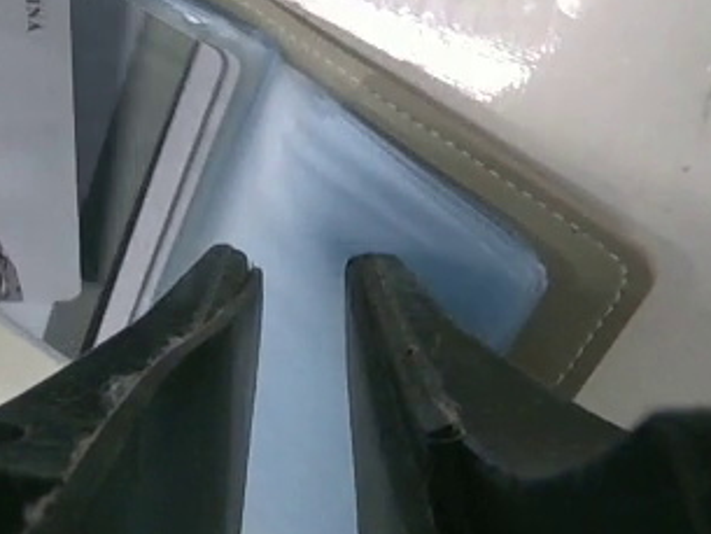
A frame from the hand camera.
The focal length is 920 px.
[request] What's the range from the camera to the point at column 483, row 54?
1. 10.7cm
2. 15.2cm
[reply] 2.
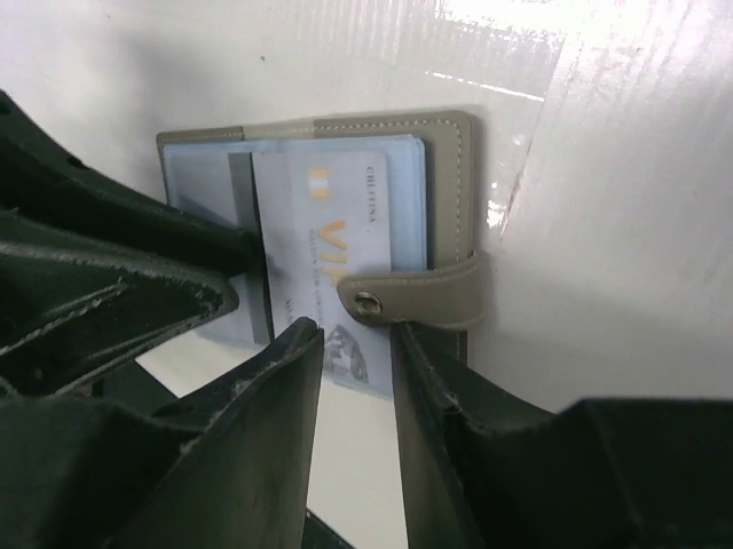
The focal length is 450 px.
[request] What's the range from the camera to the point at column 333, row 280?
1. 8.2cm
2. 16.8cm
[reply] 2.
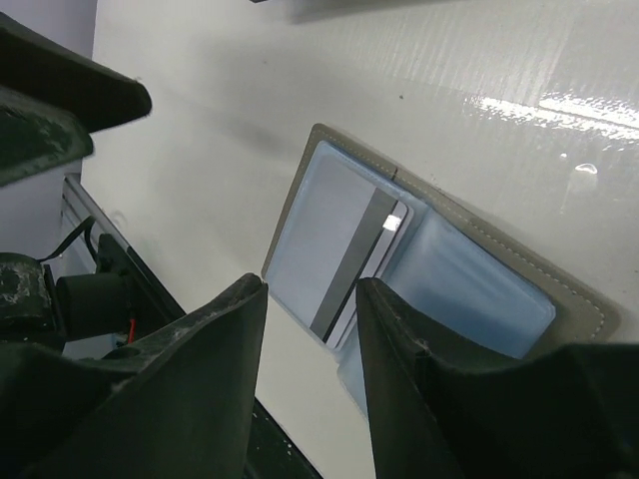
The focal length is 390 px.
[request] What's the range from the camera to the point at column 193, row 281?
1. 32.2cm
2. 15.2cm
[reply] 1.
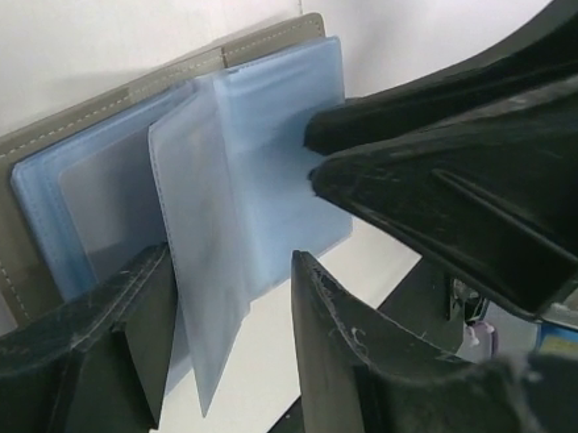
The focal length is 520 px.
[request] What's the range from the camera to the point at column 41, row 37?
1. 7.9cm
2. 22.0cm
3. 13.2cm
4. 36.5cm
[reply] 3.
